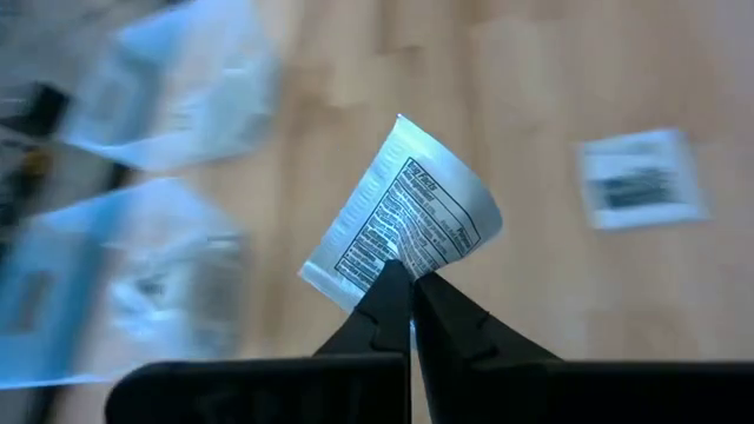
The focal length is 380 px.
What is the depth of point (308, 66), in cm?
38.2
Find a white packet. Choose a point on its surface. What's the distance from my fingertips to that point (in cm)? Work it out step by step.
Where the fingertips would meet: at (415, 282), depth ≈ 11.0 cm
White packet: at (420, 217), depth ≈ 10.5 cm
Forward = object depth - fingertip depth = 10.5 - 11.0 = -0.5 cm
Right of the fingertips ≈ 0.1 cm
Down from the fingertips ≈ -1.9 cm
Distance = sqrt(forward^2 + right^2 + down^2) = sqrt((-0.5)^2 + 0.1^2 + (-1.9)^2) = 2.0 cm
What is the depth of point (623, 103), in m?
0.239
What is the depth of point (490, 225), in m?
0.103
